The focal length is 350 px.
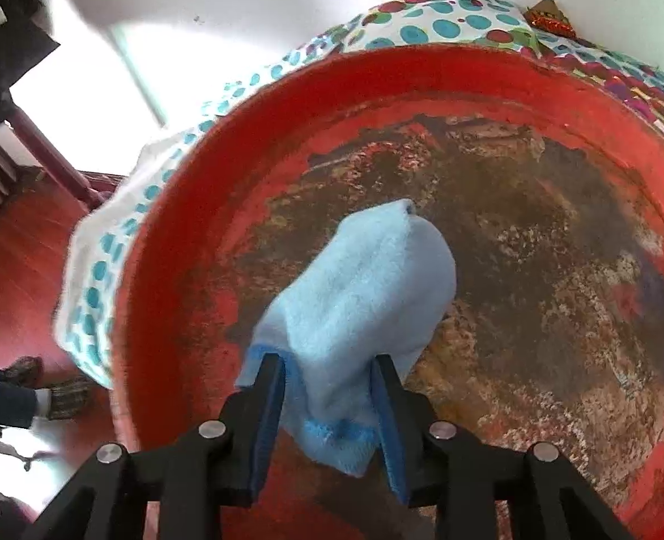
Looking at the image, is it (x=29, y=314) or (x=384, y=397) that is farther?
(x=29, y=314)

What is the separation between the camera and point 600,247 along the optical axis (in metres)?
0.146

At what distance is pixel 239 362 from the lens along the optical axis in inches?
5.87

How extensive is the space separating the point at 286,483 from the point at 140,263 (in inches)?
4.46

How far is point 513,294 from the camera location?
0.144 m

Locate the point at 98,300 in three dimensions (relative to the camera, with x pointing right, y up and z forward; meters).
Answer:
(-0.265, -0.035, 0.331)

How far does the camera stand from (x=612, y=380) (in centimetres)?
11.5

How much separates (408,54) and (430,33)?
7.7 centimetres

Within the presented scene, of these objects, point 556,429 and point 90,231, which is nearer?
point 556,429

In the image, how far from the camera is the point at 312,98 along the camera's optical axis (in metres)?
0.201

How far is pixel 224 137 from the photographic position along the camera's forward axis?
178 mm

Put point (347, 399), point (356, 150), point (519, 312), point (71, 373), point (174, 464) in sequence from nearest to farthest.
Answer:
point (174, 464) < point (347, 399) < point (519, 312) < point (356, 150) < point (71, 373)

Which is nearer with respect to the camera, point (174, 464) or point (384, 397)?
point (174, 464)

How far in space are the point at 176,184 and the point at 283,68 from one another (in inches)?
14.58

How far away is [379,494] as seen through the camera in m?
0.114

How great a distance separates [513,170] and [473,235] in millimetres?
56

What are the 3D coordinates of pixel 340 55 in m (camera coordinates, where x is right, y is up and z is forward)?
(0.006, 0.139, 0.196)

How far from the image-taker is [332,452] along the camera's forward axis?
4.30 inches

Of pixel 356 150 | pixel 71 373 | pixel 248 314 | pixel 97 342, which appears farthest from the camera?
pixel 71 373

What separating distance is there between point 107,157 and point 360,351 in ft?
4.076

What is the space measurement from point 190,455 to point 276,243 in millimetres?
125

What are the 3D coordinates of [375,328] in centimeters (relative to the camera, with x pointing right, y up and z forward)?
(1.4, -1.9, 11.4)

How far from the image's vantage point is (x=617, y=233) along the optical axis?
0.147 m
